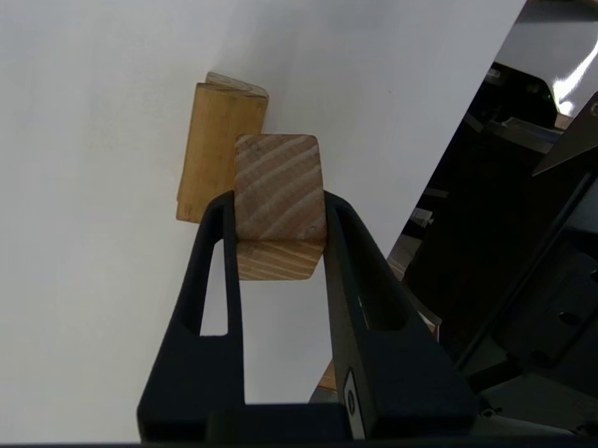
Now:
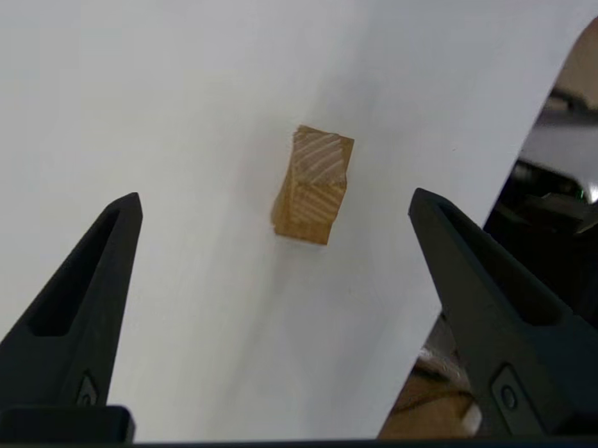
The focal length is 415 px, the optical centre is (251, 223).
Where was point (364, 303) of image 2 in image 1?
hidden
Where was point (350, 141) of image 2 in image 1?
[263, 100]
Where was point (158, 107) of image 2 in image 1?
[24, 59]
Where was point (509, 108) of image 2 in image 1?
[465, 39]
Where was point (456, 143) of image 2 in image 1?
[400, 86]
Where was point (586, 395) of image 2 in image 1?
on the gripper
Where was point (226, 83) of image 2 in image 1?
[107, 23]
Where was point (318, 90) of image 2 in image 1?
[227, 26]
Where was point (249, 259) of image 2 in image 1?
[167, 233]
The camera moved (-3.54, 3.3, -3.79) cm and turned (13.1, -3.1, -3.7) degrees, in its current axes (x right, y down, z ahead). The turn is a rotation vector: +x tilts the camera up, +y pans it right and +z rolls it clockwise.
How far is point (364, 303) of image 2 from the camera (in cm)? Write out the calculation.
Match in image 1: hidden, so can't triangulate
Depth by eye ≈ 27.2 cm
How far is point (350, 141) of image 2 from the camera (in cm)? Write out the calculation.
Match in image 1: (263, 100)
Lens distortion: small
With the camera's turn undone = (263, 100) rotated by (-13.1, 3.1, 3.7) degrees = (289, 200)
Disparity in x = 289 - 350 = -61 px
Pixels from centre = 289 - 251 = 38 px
Depth = (focal length * move right - pixels from centre * move ahead) / disparity = (415 * (-3.54) - 38 * (-3.79)) / (-61) = (-1469.1 - (-144.02)) / (-61) = -1325.08 / (-61) = 21.7 cm
